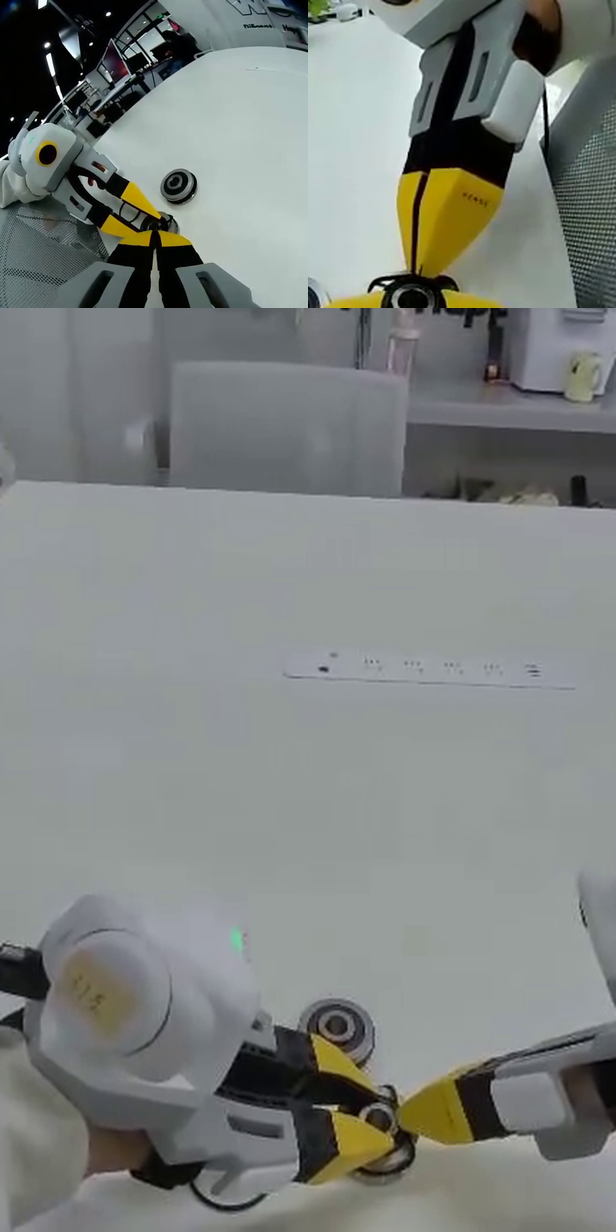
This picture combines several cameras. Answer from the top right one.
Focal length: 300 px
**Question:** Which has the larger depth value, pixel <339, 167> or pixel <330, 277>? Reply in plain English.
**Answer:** Of pixel <339, 167> and pixel <330, 277>, the more remote from the camera is pixel <339, 167>.

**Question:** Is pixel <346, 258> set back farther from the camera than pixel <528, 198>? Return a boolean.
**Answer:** False

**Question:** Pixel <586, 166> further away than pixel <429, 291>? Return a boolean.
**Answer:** True

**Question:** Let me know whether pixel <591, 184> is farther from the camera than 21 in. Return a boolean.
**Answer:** False

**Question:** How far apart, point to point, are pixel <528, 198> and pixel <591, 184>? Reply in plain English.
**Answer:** Pixel <591, 184> lies at a distance from pixel <528, 198> of about 2.5 in.

